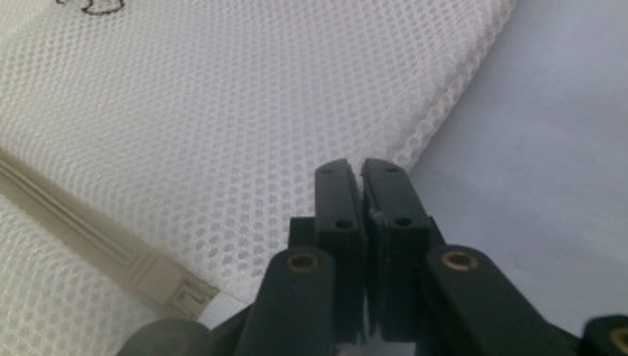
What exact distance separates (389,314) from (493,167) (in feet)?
0.239

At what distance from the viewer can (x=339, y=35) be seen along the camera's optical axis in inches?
6.39

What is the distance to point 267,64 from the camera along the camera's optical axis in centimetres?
16.6

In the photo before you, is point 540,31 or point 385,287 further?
point 540,31

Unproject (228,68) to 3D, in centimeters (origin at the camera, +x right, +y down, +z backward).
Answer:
(-3.4, -4.4, -17.0)

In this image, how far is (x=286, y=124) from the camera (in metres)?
0.143

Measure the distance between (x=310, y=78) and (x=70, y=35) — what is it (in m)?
0.145

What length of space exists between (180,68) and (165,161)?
0.048m

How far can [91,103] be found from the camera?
0.184 meters

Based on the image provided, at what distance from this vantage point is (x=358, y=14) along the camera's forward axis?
0.164 metres

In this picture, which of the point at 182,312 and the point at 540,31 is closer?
the point at 182,312

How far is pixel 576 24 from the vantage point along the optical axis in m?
0.149

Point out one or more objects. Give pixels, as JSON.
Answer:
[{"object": "mesh", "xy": [248, 62]}]

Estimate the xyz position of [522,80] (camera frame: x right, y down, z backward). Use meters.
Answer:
(0.072, -0.034, -0.142)

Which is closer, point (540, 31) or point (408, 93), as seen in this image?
point (408, 93)

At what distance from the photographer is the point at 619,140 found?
0.124 meters

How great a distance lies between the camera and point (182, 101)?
169mm
